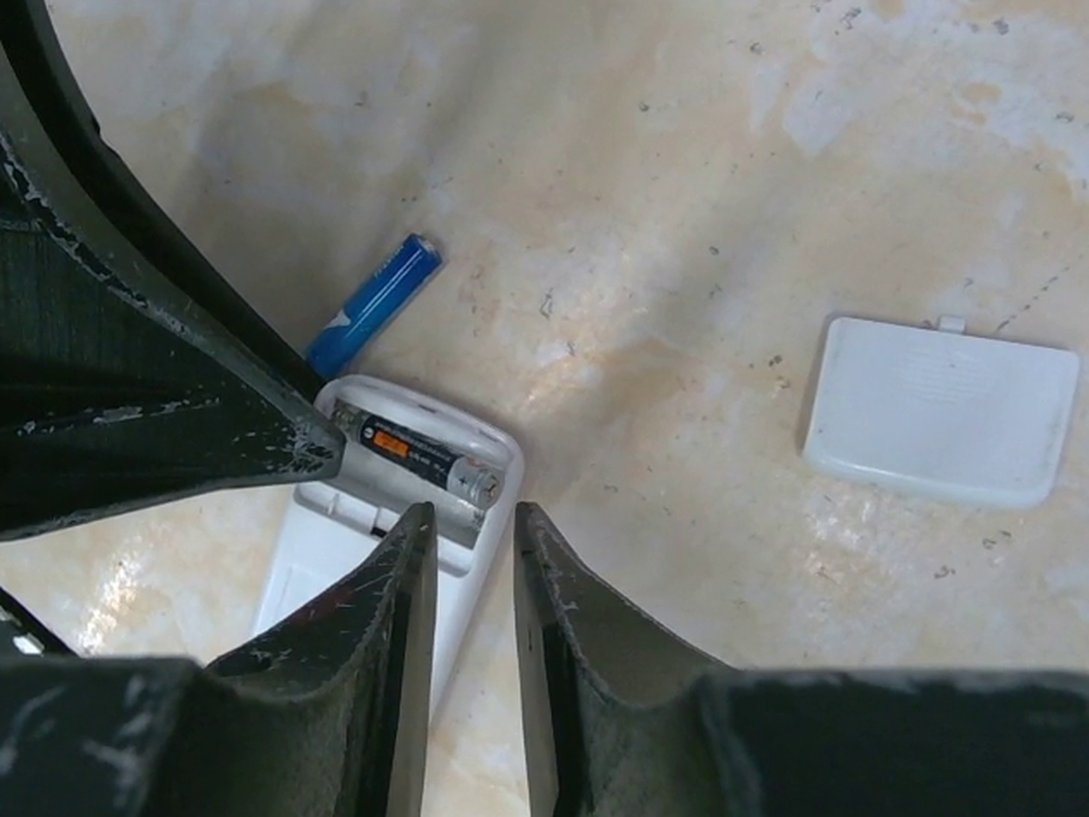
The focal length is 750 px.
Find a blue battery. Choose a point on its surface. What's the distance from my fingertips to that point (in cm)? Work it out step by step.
Where the fingertips would meet: pixel (476, 518), depth ≈ 14.9 cm
Blue battery: pixel (376, 302), depth ≈ 18.2 cm
Ahead = object depth − fingertip depth = 18.2 − 14.9 = 3.3 cm
Right of the fingertips ≈ -2.5 cm
Down from the fingertips ≈ -4.8 cm
Total distance = √(ahead² + right² + down²) = √(3.3² + (-2.5)² + (-4.8)²) = 6.3 cm
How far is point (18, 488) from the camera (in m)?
0.143
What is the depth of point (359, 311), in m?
0.183
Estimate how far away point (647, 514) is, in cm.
18.2
